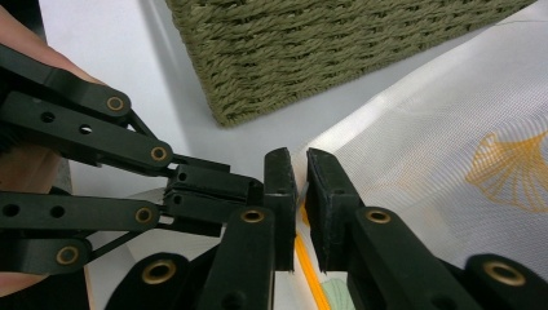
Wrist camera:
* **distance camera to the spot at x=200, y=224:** 10 cm.
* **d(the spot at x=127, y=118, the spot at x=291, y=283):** 12 cm.
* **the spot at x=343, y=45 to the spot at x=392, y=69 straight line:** 6 cm.
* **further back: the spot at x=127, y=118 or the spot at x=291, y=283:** The spot at x=291, y=283.
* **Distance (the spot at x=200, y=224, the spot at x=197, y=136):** 10 cm.
